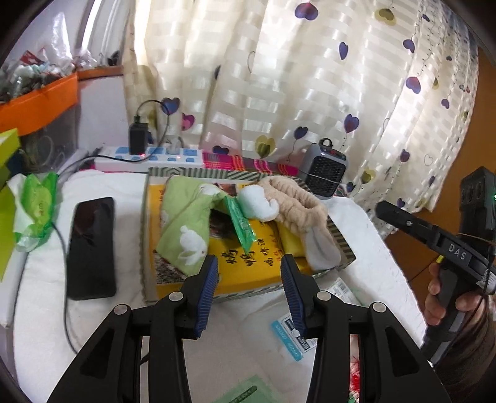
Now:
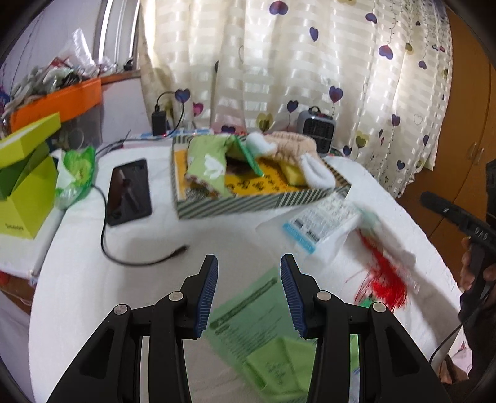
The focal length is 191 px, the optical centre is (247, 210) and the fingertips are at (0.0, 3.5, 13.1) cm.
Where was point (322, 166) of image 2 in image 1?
[330, 243]
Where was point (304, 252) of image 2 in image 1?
[290, 358]
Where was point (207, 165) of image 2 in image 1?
[183, 242]
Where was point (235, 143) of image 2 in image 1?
[224, 202]
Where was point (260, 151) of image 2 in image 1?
[256, 214]
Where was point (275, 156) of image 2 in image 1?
[274, 219]
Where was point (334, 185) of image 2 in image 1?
[338, 264]
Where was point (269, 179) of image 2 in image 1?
[262, 246]
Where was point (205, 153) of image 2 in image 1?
[182, 223]
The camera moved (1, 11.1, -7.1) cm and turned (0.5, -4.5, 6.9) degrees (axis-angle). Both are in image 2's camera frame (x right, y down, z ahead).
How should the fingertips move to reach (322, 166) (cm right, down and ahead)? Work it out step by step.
In image 1: (330, 243)
Lens distortion: too large to triangulate
Depth by eye: about 30.8 cm
Right of the camera: about 13.0 cm
Down from the camera: about -7.7 cm
Offset = (right, down, depth) - fingertips = (13.0, -7.7, 30.8) - (0.0, 3.5, 13.1) = (13.0, -11.2, 17.7) cm
Is that point where the fingertips would close? no
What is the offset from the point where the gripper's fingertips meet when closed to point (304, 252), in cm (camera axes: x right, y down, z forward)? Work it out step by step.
In image 1: (290, 358)
Lens distortion: too large to triangulate
Depth by eye: about 23.4 cm
Right of the camera: about 7.3 cm
Down from the camera: about 5.4 cm
Offset = (right, down, depth) - fingertips = (7.3, 5.4, 23.4) - (0.0, 3.5, 13.1) = (7.3, 1.9, 10.3) cm
Is that point where the fingertips would close? no
